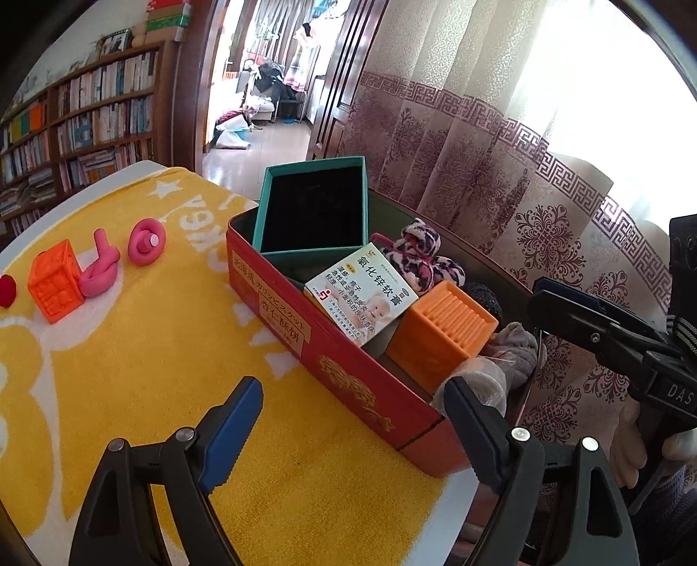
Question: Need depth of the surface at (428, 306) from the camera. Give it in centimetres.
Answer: 17.2 cm, roughly.

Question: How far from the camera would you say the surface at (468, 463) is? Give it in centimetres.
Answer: Roughly 11.7 cm.

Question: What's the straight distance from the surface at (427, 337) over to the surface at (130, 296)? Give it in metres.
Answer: That's roughly 0.252 m.

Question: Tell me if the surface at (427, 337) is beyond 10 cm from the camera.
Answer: Yes.

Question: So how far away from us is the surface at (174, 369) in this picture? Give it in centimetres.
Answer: Estimated at 15.4 cm.

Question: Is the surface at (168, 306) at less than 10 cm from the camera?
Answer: No.

